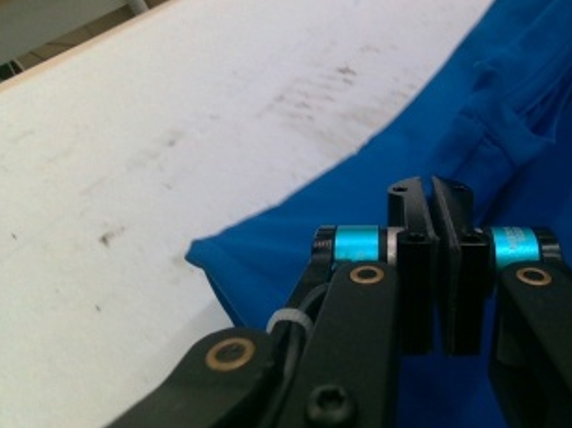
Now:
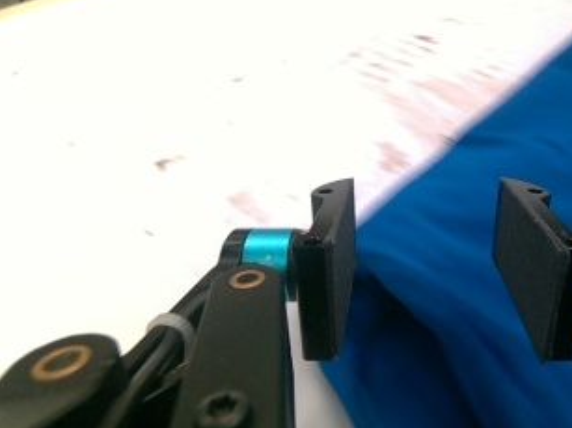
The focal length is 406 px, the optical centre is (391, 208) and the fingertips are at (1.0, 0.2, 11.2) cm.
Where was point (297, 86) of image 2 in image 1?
[228, 138]
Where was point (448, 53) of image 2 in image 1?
[368, 80]
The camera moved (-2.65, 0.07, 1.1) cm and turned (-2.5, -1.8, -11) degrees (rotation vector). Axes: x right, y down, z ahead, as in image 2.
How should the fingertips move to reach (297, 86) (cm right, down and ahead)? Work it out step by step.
Match in image 1: (228, 138)
Lens distortion: small
Without the rotation = (228, 138) rotated by (2.5, 1.8, 11) degrees = (259, 92)
Disparity in x = 259 - 297 = -38 px
Pixels from centre = 259 - 391 = -132 px
Depth = (focal length * move right - pixels from centre * move ahead) / disparity = (406 * (-2.65) - (-132) * 1.1) / (-38) = (-1075.9 - (-145.2)) / (-38) = -930.7 / (-38) = 24.5 cm
Right of the camera = (x - centre x) * depth / focal length = (297 - 391) * 24.5 / 406 = -5.7 cm
Down from the camera = (y - centre y) * depth / focal length = (86 - 208) * 24.5 / 406 = -7.4 cm
Offset = (right, down, depth) - fingertips = (-5.7, -7.4, 24.5) - (1.0, 0.2, 11.2) = (-6.7, -7.6, 13.3) cm
Between the fingers? no
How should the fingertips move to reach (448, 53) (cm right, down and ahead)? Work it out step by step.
Match in image 1: (368, 80)
Lens distortion: small
Without the rotation = (368, 80) rotated by (2.5, 1.8, 11) degrees = (407, 60)
Disparity in x = 407 - 448 = -41 px
Pixels from centre = 407 - 391 = 16 px
Depth = (focal length * move right - pixels from centre * move ahead) / disparity = (406 * (-2.65) - 16 * 1.1) / (-41) = (-1075.9 - 17.6) / (-41) = -1093.5 / (-41) = 26.7 cm
Right of the camera = (x - centre x) * depth / focal length = (448 - 391) * 26.7 / 406 = 3.7 cm
Down from the camera = (y - centre y) * depth / focal length = (53 - 208) * 26.7 / 406 = -10.2 cm
Offset = (right, down, depth) - fingertips = (3.7, -10.2, 26.7) - (1.0, 0.2, 11.2) = (2.7, -10.4, 15.5) cm
Between the fingers? no
